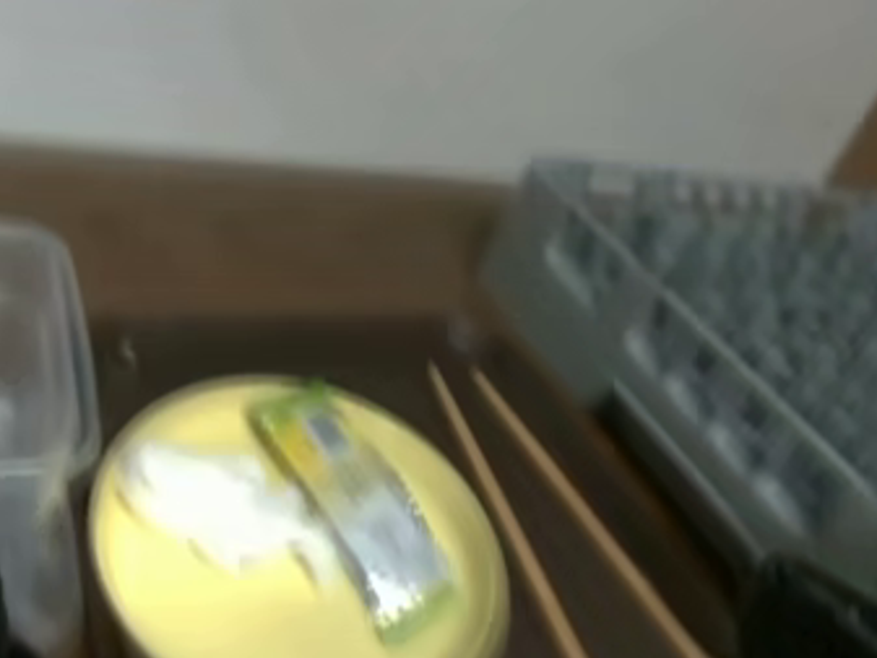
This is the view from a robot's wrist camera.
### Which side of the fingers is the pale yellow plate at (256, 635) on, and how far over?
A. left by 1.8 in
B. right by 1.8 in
A. left by 1.8 in

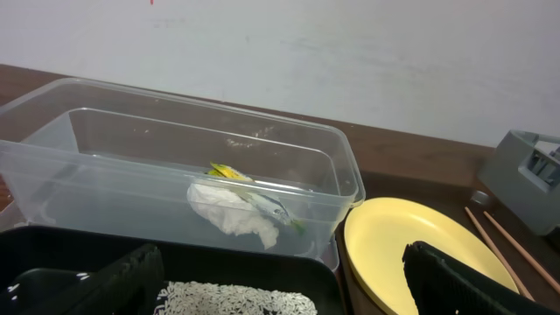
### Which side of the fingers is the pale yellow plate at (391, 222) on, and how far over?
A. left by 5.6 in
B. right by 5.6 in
B. right by 5.6 in

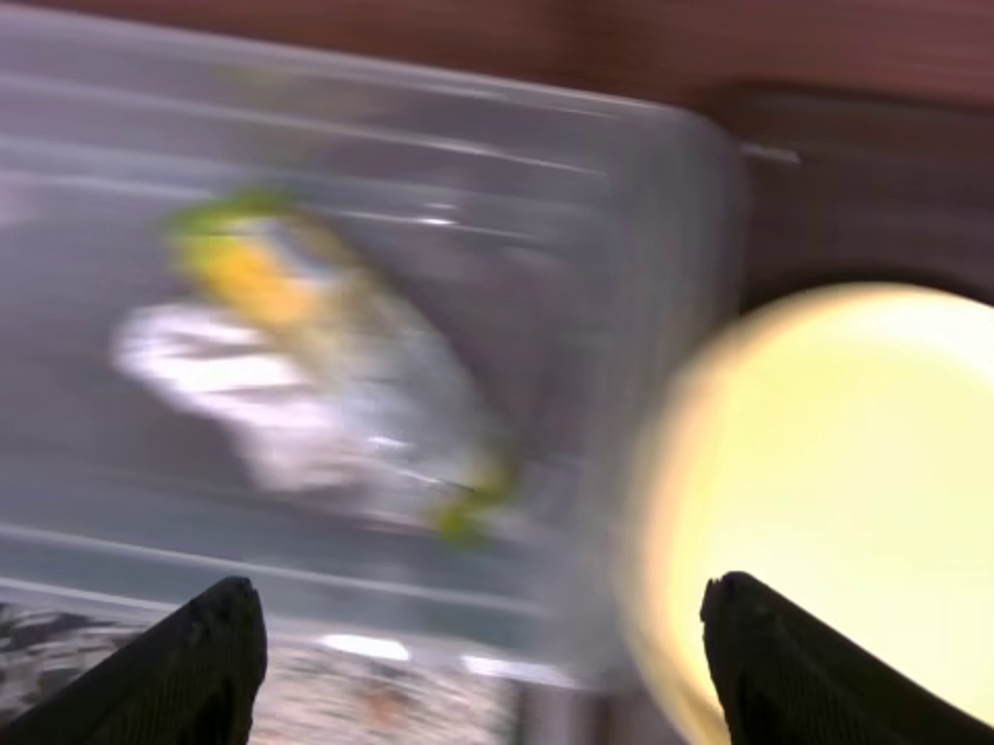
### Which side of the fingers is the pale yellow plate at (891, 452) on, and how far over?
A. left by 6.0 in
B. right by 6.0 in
B. right by 6.0 in

